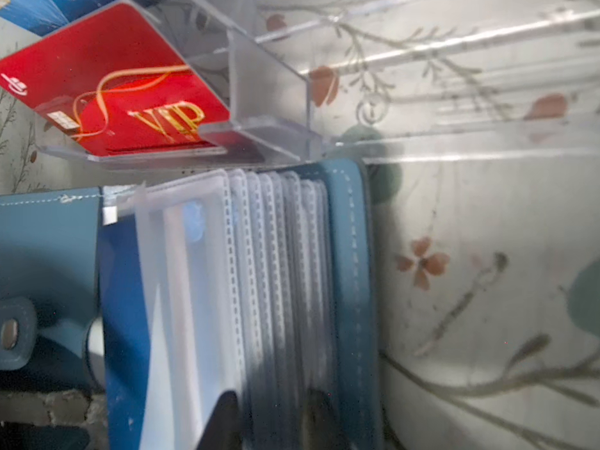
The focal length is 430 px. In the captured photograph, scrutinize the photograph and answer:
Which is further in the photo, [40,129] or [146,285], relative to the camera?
[40,129]

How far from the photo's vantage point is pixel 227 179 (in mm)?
96

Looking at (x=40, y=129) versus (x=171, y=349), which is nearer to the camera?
(x=171, y=349)

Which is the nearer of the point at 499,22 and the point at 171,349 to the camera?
the point at 499,22

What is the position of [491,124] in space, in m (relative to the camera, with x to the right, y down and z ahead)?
(0.040, -0.020, 0.091)

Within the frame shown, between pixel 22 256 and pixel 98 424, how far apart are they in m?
0.069

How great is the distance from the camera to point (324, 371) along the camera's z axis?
0.332 ft

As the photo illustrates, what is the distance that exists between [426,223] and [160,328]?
69mm

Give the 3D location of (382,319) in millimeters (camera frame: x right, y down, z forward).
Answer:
(19, 20, 107)

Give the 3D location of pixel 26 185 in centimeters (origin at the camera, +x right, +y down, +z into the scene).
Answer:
(-14.7, -2.1, 22.3)

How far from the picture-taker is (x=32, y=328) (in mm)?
147

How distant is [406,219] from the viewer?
0.102 m

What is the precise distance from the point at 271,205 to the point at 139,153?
7.1cm

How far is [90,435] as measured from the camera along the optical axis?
0.465ft

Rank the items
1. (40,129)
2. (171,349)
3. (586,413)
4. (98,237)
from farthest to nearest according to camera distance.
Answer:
(40,129), (98,237), (171,349), (586,413)

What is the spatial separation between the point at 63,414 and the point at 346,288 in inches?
4.05

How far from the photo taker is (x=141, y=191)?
4.40 inches

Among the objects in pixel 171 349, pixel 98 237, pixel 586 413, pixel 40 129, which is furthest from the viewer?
pixel 40 129

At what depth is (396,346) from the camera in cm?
10.6

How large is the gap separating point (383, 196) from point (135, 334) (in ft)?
0.254

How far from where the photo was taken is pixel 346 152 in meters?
0.111

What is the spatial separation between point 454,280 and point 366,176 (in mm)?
28

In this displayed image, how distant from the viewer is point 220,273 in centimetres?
9.8
